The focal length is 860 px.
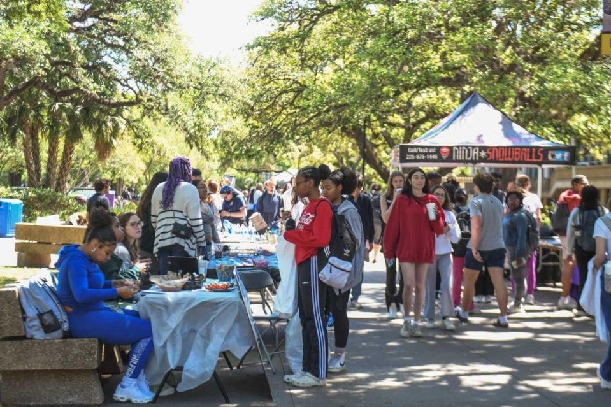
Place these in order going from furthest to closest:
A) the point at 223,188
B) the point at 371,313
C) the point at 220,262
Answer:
the point at 223,188 > the point at 371,313 > the point at 220,262

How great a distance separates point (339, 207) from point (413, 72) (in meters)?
14.1

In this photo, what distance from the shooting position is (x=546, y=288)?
1484cm

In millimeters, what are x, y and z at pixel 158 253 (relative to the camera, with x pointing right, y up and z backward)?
(-1600, -547, -9385)

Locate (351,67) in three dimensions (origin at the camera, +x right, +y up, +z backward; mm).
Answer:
(1284, 3799, -23928)

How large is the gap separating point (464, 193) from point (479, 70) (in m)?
8.59

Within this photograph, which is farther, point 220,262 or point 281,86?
point 281,86

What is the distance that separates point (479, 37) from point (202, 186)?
10.1m

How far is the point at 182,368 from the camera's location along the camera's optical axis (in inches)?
270

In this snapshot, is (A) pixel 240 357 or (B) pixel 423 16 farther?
(B) pixel 423 16

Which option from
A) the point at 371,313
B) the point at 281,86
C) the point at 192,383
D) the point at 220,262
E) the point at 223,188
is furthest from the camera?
the point at 281,86

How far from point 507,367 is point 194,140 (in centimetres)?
2140

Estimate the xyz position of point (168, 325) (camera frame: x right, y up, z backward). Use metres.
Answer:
(-1.08, -0.96, -6.84)

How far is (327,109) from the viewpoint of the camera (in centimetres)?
2532

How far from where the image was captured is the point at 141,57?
1120 inches

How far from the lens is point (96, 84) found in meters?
30.0

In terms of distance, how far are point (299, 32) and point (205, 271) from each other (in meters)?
18.6

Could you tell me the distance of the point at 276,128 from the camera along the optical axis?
2757cm

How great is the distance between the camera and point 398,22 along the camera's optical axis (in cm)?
2137

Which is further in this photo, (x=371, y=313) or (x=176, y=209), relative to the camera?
(x=371, y=313)

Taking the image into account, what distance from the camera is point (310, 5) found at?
85.4ft

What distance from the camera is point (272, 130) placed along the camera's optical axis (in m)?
27.6

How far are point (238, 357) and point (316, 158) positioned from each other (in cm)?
5275
